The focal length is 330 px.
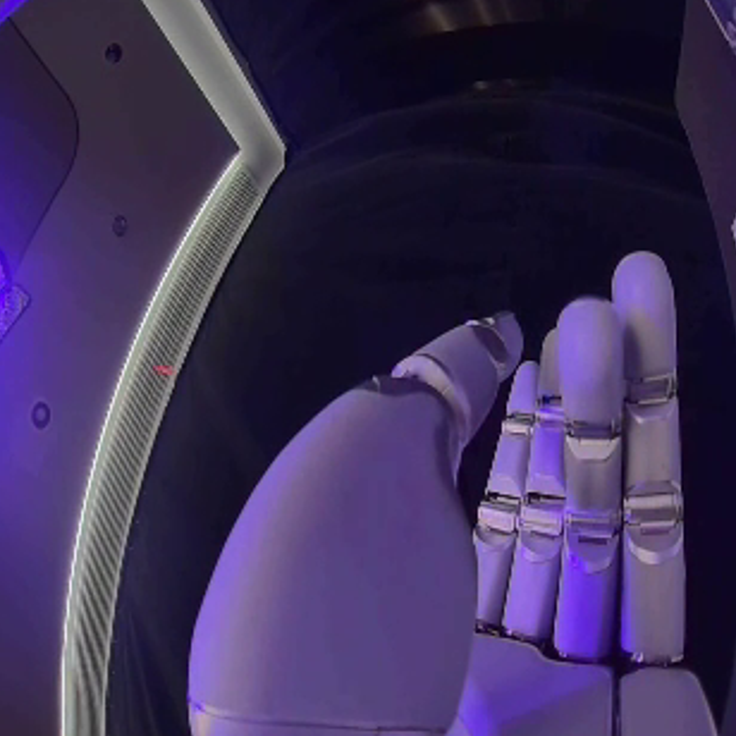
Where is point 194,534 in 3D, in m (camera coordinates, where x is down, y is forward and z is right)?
(0.374, 0.878, -0.548)

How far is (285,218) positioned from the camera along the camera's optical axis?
1220 millimetres

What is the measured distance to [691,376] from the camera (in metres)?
0.355

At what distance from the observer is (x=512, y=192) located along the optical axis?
0.684 m

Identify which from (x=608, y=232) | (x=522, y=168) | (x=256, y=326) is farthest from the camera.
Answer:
(x=256, y=326)

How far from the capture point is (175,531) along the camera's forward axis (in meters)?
0.937

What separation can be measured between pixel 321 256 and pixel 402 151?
36.4 centimetres

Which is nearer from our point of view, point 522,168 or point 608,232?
point 608,232

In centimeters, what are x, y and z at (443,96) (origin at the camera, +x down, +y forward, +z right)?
(-75.3, 97.2, 21.4)

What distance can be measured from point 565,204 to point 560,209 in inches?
0.69

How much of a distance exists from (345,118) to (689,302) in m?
1.318

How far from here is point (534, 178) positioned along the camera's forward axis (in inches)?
26.43

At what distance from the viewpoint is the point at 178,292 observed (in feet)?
4.143

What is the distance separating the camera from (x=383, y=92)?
110.0 centimetres

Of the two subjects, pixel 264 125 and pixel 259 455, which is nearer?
pixel 259 455

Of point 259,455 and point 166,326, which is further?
point 166,326

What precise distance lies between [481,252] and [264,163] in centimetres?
123.2

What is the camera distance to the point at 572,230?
57.0cm

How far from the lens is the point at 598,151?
61.1 centimetres

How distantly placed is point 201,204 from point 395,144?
2.836ft

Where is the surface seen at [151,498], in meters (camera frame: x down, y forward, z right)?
(0.355, 1.090, -0.858)

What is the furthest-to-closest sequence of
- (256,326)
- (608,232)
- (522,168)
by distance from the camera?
(256,326), (522,168), (608,232)

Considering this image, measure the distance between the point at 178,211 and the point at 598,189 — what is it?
1.486 meters
